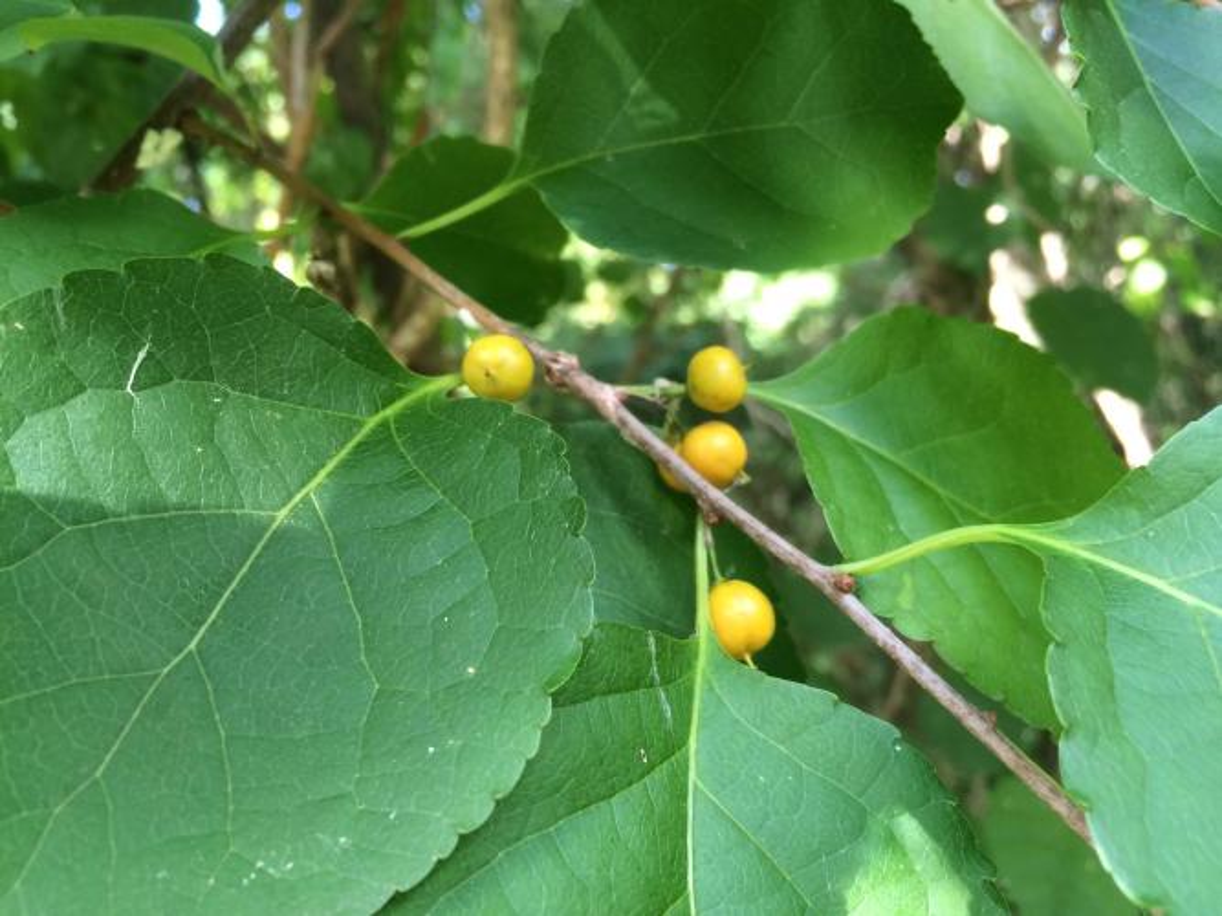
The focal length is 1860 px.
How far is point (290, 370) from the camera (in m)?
0.18
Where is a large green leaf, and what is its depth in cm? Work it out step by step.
Location: (709, 801)
Endpoints: (506, 801), (962, 817)
Apparent span = √((962 - 506)² + (817 - 801)²) = 456 px
Real span ≈ 4.3 cm
Depth = focal length · real span / apparent span = 1860 · 4.3 / 456 = 17.5 cm
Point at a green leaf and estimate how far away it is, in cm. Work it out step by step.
Location: (942, 473)
Endpoints: (880, 319), (1048, 726)
Apparent span = √((1048 - 880)² + (726 - 319)²) = 440 px
Real span ≈ 5.0 cm
Depth = focal length · real span / apparent span = 1860 · 5.0 / 440 = 21.1 cm
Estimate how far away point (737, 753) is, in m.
0.18
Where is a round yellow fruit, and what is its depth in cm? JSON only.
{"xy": [741, 618], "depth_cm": 19.6}
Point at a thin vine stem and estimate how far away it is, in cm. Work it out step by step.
Location: (686, 473)
Endpoints: (187, 114), (1089, 832)
Apparent span = √((1089 - 187)² + (832 - 114)²) = 1153 px
Real span ≈ 12.2 cm
Depth = focal length · real span / apparent span = 1860 · 12.2 / 1153 = 19.7 cm
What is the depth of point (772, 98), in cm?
20.8
